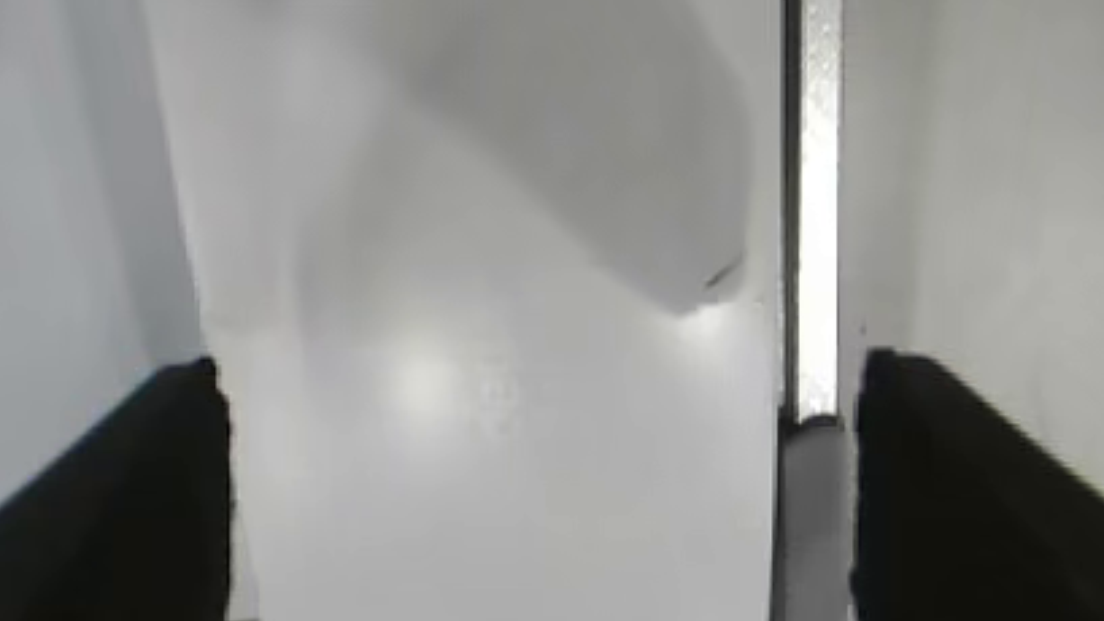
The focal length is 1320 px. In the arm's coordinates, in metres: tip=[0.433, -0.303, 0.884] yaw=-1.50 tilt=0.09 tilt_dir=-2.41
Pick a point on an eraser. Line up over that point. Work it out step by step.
Eraser: pixel (468, 190)
Spot straight below the gripper: (523, 307)
Offset right in the picture: about -0.005 m
Offset up in the picture: about 0.013 m
Picture right, in the arm's axes = (cos(yaw), sin(yaw)) = (cos(-1.50), sin(-1.50)) = (0.071, -0.997)
Picture up, in the arm's axes = (-sin(yaw), cos(yaw)) = (0.997, 0.071)
Move = offset right * picture right + offset up * picture up = -0.005 * (0.071, -0.997) + 0.013 * (0.997, 0.071) = (0.013, 0.006) m
Target = tip + move = (0.433, -0.303) + (0.013, 0.006) = (0.446, -0.297) m
Distance to move = sqrt(0.013^2 + 0.006^2) = 0.014 m
Lined up to begin with (within 0.02 m)? 0.014 < 0.02, so yes
